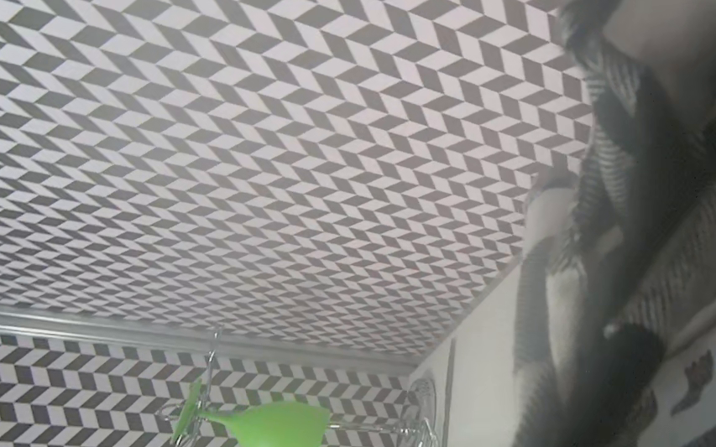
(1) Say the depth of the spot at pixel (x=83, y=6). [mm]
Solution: The depth is 469 mm.
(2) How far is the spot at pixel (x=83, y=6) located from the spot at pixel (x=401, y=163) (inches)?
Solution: Roughly 11.3 in.
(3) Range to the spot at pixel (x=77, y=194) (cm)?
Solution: Close to 70.0 cm.
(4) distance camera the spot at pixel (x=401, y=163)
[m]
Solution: The depth is 0.582 m.
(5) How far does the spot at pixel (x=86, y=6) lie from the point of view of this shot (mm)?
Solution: Around 468 mm.
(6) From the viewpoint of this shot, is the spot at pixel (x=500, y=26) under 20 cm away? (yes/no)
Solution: No.
